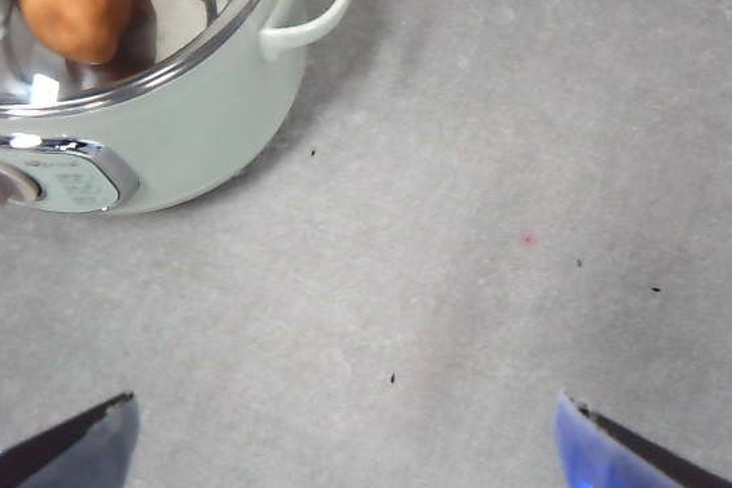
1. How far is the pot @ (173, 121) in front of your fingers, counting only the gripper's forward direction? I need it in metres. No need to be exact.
0.20m
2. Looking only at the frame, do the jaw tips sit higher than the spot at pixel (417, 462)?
yes
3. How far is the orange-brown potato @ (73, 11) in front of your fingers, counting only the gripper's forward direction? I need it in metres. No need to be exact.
0.24m
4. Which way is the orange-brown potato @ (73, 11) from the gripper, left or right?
left
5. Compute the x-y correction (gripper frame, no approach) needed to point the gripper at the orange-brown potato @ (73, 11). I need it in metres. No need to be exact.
0.15m left; 0.10m up
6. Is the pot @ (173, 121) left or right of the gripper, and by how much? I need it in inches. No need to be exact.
4in left
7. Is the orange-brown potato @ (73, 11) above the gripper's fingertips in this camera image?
yes
